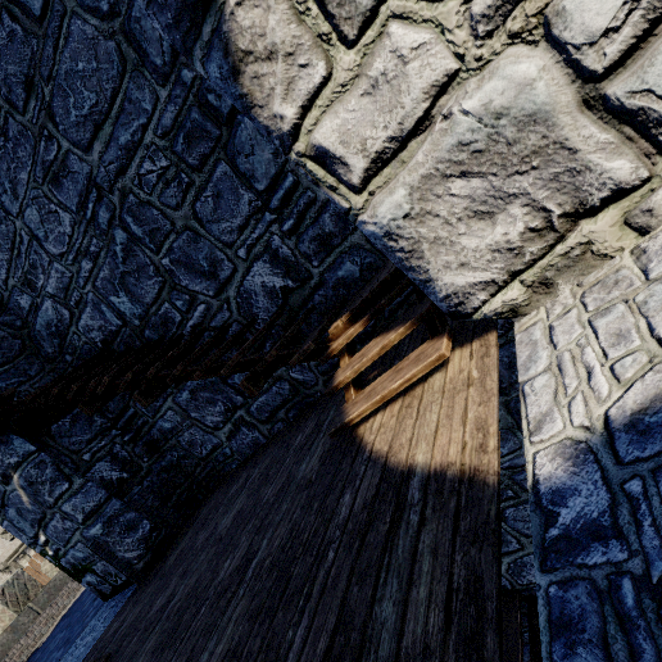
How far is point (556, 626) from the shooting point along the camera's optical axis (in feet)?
3.02

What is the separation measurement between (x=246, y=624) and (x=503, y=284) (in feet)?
7.47

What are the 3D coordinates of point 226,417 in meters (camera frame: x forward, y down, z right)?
(5.87, 1.28, -1.52)

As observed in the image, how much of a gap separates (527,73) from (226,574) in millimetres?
3490

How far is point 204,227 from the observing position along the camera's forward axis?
14.8ft

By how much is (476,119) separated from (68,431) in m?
6.72

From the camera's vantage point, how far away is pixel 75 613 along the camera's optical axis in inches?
386

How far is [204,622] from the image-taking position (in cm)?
258

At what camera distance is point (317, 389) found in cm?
507

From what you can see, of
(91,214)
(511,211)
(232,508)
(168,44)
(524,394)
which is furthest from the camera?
(91,214)

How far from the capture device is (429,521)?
1.55 metres

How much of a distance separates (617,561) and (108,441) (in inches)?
275

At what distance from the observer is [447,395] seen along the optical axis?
89.4 inches

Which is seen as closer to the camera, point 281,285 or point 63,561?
point 281,285

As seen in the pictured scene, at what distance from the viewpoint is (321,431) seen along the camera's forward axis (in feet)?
12.5

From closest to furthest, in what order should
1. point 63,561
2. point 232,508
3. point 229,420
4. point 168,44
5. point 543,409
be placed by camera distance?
point 543,409 → point 168,44 → point 232,508 → point 229,420 → point 63,561

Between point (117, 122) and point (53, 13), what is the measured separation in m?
0.97

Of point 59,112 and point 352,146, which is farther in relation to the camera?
point 59,112

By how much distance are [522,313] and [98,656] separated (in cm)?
550

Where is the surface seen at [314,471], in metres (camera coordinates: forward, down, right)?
(3.09, 1.10, -0.12)

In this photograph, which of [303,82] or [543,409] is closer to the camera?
[543,409]

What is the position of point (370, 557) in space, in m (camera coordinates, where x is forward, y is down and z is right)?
(1.68, 0.97, 0.17)

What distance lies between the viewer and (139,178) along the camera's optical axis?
4513 millimetres
